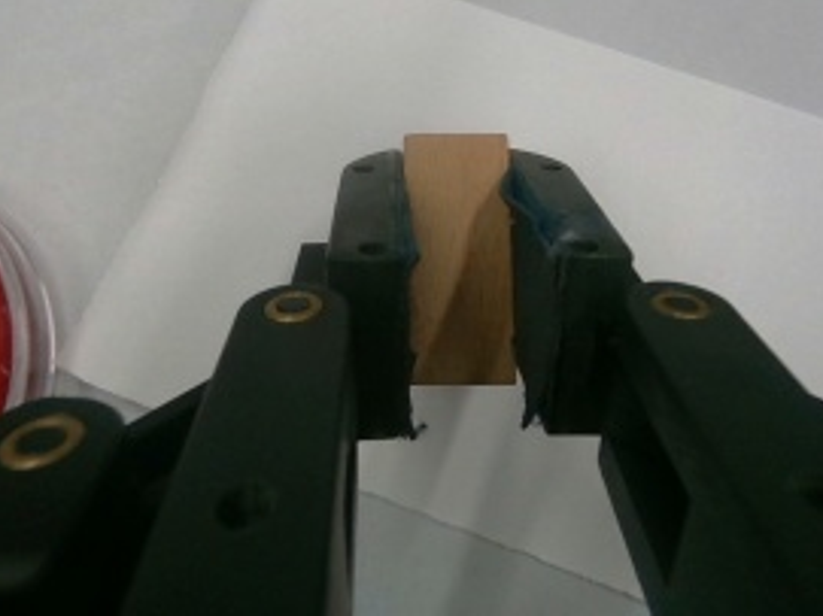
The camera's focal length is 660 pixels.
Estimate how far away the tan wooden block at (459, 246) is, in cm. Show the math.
Actual size: about 3.9 cm
Edges: (456, 133), (463, 382)
Apparent size = sqrt((463 - 456)^2 + (382 - 133)^2) = 249 px
Distance from the camera = focal length * actual size / apparent size = 660 * 3.9 / 249 = 10.3 cm
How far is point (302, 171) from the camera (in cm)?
13.3
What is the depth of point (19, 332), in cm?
11.7
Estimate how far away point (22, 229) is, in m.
0.132
